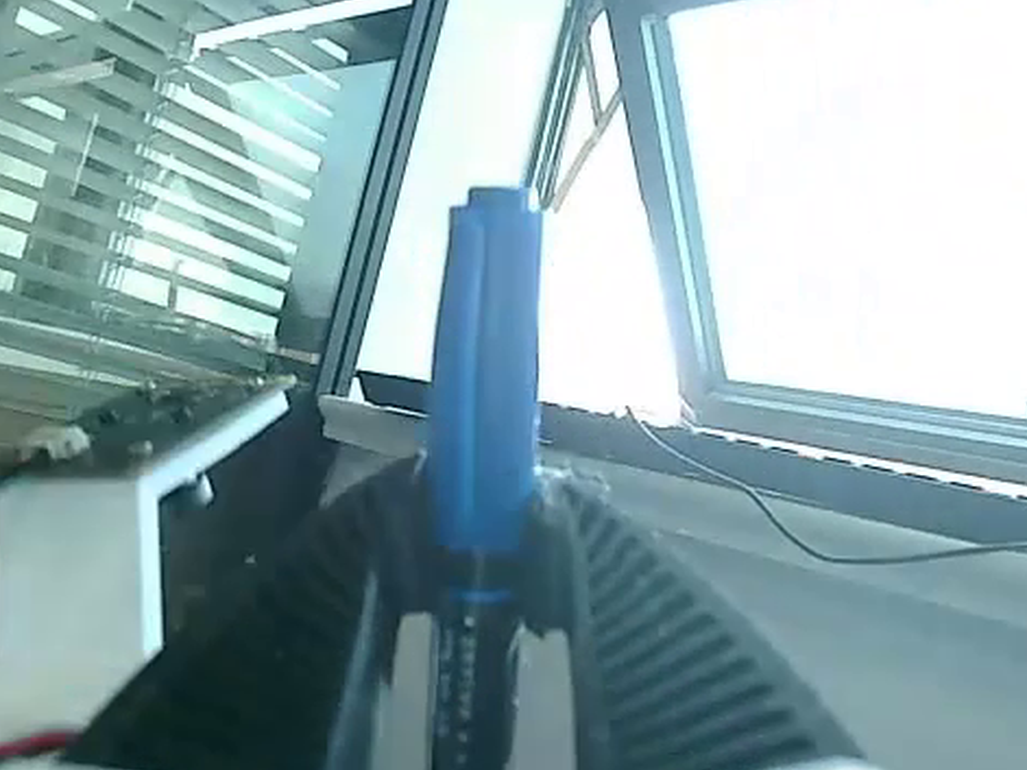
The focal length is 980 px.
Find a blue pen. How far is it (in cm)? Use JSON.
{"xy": [482, 422], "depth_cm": 11.6}
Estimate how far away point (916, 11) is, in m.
0.736
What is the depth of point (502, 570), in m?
0.116
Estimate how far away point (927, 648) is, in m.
0.446
